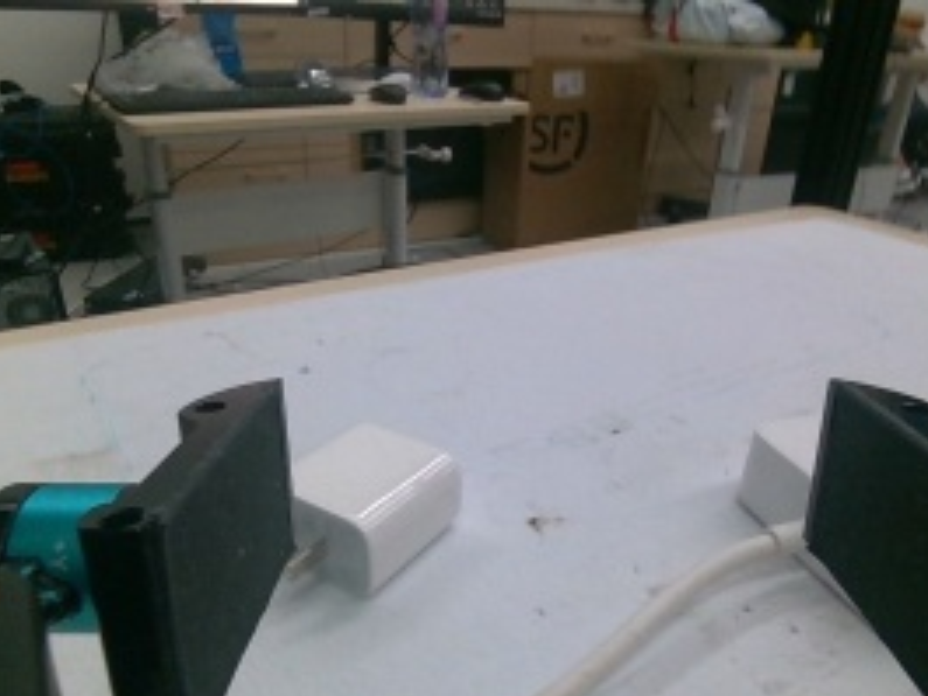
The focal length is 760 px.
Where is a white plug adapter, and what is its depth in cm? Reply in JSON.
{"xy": [376, 484], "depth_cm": 23.4}
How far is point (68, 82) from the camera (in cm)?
257.0
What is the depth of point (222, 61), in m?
1.680
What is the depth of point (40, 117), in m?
2.250
